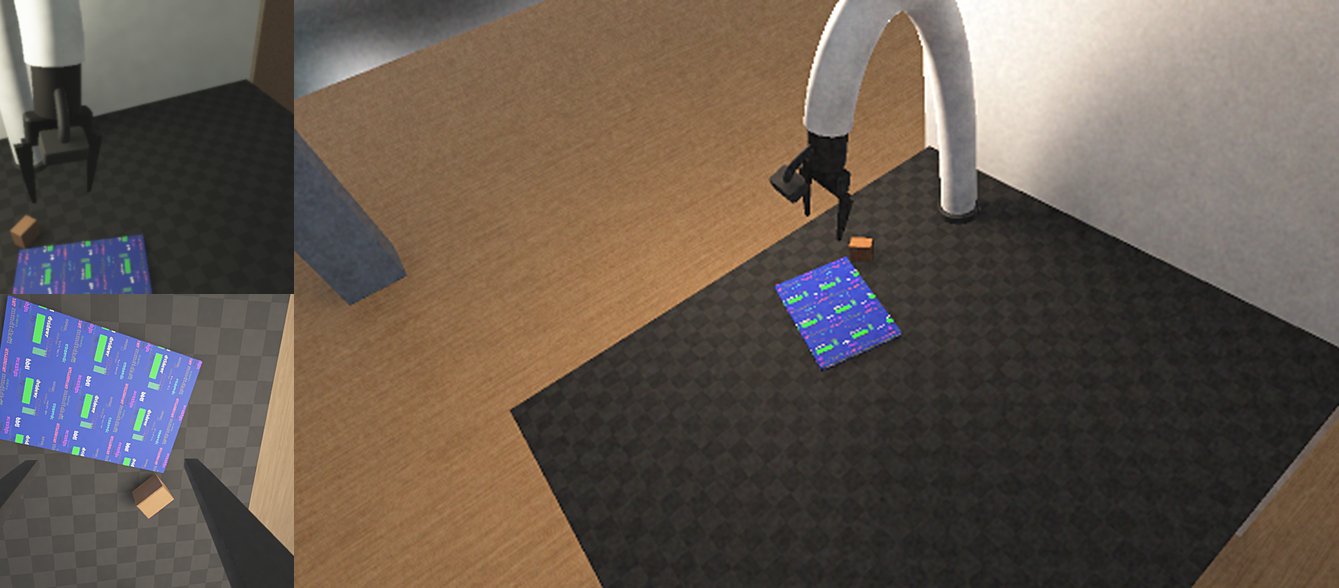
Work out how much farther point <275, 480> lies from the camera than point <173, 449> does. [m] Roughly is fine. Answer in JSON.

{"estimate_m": 0.90}

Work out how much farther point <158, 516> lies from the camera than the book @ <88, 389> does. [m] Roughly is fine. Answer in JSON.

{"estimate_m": 0.09}

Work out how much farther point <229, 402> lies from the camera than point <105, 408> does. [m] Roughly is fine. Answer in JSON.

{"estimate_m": 0.05}

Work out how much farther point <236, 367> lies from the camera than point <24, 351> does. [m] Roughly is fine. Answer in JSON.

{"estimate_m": 0.07}

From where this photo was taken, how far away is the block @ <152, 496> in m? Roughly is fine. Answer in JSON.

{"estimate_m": 0.33}

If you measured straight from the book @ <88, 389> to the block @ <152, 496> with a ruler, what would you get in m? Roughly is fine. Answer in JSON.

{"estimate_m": 0.17}

